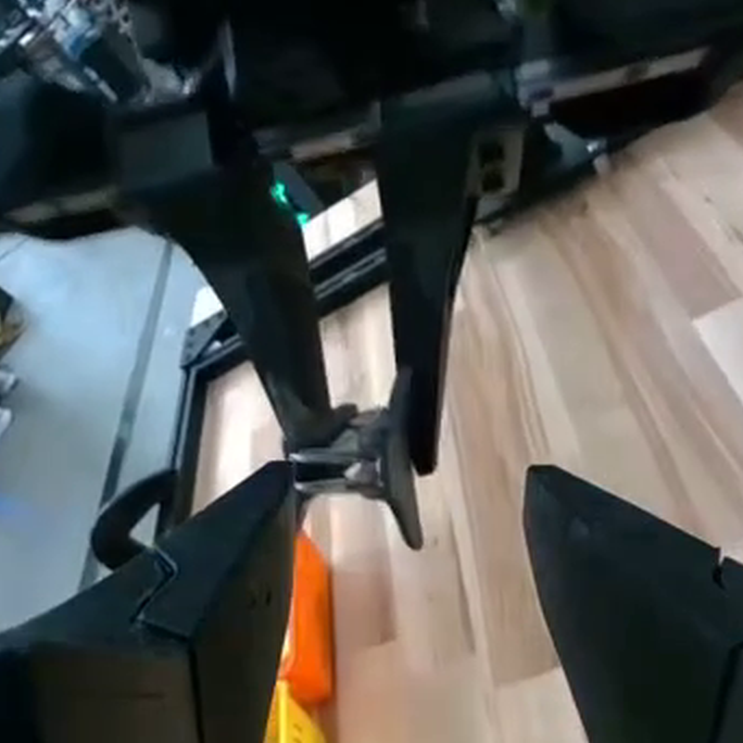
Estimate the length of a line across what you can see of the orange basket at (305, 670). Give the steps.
Real size ~ 10.1 cm
Edge pixels: (305, 535), (305, 704)
Apparent size = 704 - 535 = 169 px
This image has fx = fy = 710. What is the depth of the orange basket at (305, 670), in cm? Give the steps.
Depth = focal length * real size / apparent size = 710 * 10.1 / 169 = 42.4 cm
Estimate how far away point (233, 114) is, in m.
0.155
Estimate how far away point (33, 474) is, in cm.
285.9
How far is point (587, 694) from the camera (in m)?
0.085
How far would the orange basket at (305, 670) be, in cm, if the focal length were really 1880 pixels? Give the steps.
Depth = focal length * real size / apparent size = 1880 * 10.1 / 169 = 112.4 cm
